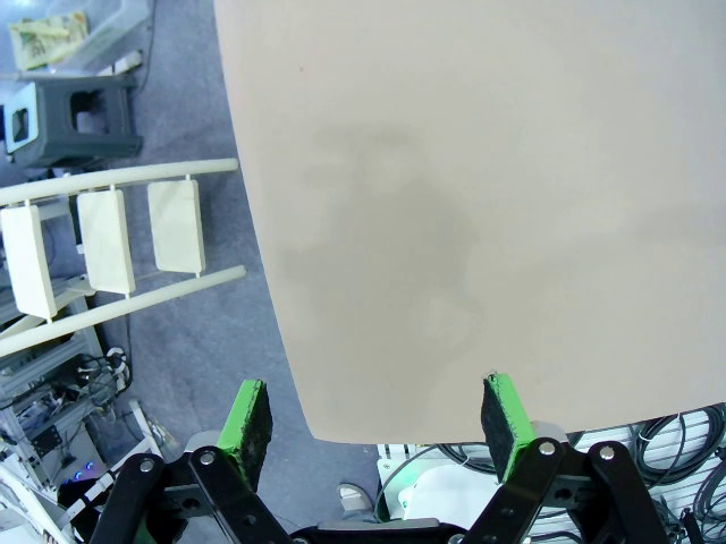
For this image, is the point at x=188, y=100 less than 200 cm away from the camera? yes
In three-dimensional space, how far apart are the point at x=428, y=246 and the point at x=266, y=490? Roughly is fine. 178 cm
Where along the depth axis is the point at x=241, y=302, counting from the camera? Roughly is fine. 141 cm
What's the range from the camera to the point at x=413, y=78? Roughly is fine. 30 cm
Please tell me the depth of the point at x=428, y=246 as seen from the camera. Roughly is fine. 34 cm
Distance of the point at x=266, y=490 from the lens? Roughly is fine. 170 cm
